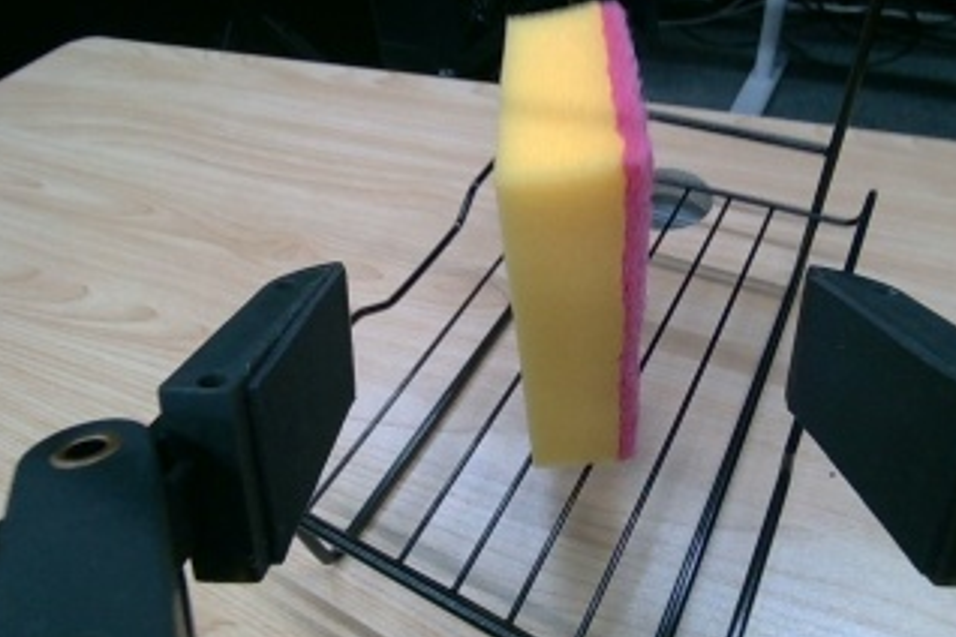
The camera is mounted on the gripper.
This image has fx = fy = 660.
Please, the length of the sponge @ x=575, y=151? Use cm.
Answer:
12.2 centimetres or so.
